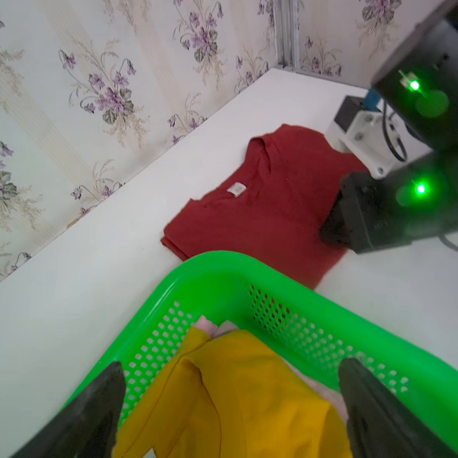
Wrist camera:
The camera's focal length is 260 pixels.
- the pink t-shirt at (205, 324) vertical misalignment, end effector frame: down: 4.6 inches
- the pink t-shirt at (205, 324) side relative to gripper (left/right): left
